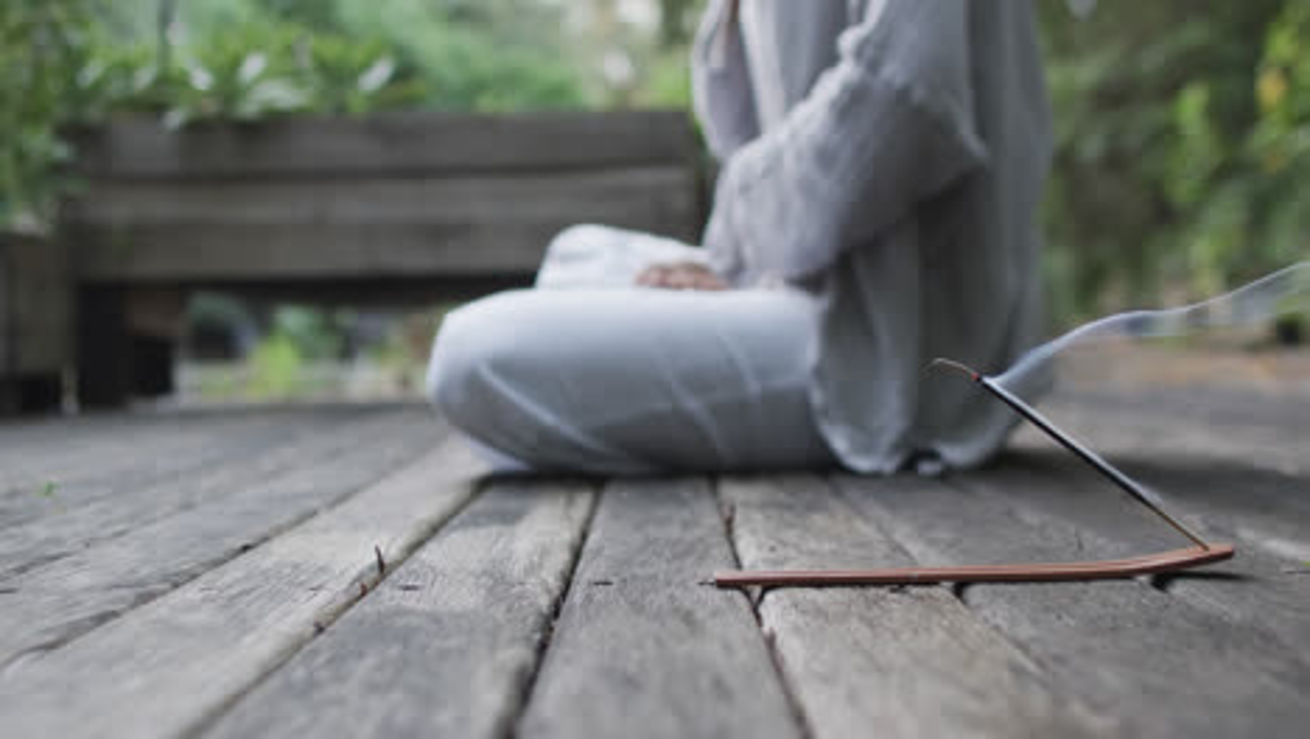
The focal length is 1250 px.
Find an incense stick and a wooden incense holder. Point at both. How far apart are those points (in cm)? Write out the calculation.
Incense stick: at (1076, 449), depth ≈ 55.7 cm
Wooden incense holder: at (1011, 572), depth ≈ 58.1 cm
Offset across the image ≈ 6.3 cm
Depth offset = 58.1 - 55.7 = 2.4 cm
Total distance = sqrt(offset across the image^2 + depth offset^2) = sqrt(6.3^2 + 2.4^2) = 6.7 cm
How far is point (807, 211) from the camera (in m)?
0.80
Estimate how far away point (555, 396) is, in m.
0.84
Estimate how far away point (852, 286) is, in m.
0.85
